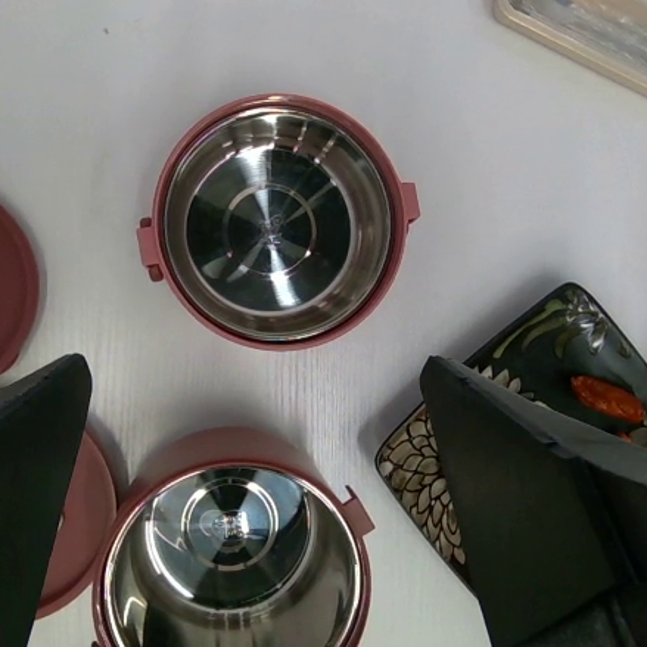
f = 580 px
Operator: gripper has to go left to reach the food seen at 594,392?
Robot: nope
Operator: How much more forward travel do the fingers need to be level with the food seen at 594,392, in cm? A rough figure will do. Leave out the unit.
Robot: 12
